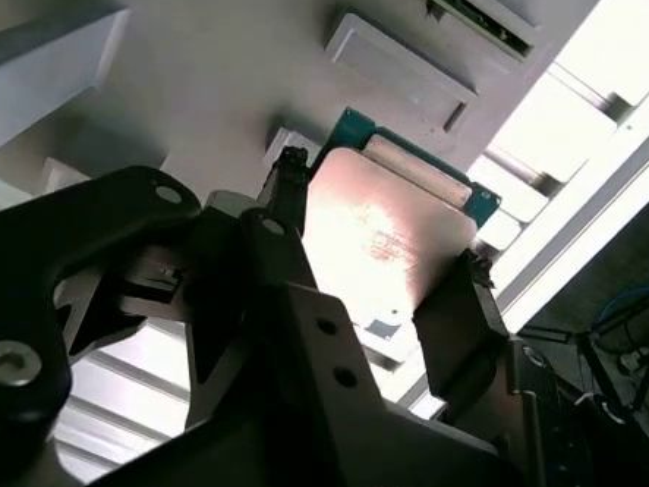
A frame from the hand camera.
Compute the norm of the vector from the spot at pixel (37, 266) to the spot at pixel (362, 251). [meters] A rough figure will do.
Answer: I get 0.08 meters.
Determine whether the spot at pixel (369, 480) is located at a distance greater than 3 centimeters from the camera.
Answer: Yes
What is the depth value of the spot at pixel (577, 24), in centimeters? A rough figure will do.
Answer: Looks like 21 centimeters.
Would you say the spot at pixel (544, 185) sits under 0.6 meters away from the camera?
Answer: Yes
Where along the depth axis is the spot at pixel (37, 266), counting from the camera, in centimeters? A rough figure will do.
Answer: Close to 8 centimeters.
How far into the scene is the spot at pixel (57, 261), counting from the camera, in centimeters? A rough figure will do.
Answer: Estimated at 8 centimeters.
